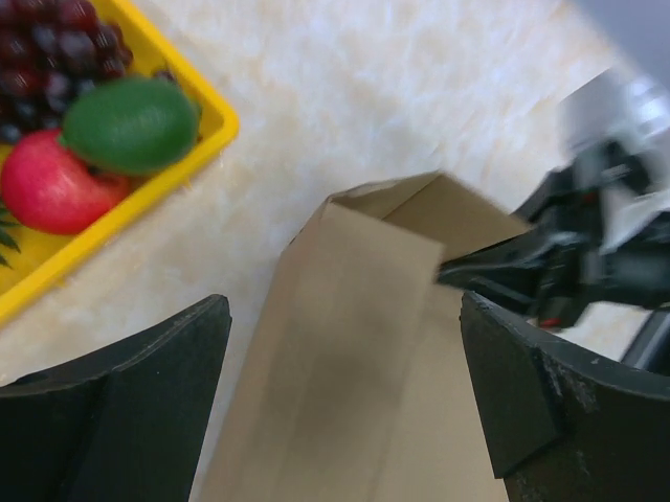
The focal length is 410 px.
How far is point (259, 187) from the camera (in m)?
0.380
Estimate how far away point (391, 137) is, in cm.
42.2
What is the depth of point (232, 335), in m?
0.353
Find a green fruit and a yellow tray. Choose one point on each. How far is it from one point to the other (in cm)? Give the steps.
Green fruit: pixel (133, 126), depth ≈ 25.7 cm
Yellow tray: pixel (52, 261), depth ≈ 27.3 cm
Offset in the image plane ≈ 10.7 cm
Depth offset = 27.3 - 25.7 = 1.6 cm
Total distance = √(offset in the image plane² + depth offset²) = √(10.7² + 1.6²) = 10.8 cm
